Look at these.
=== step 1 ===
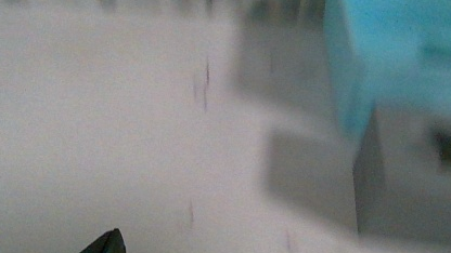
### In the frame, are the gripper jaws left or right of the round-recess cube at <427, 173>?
left

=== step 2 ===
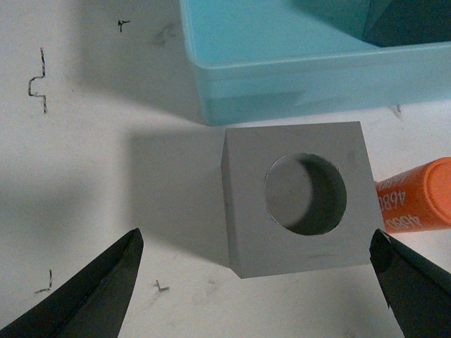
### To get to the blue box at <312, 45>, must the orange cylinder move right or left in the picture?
left

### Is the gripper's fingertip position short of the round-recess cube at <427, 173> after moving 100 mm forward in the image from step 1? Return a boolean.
true

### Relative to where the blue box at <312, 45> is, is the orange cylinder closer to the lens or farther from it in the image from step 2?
closer

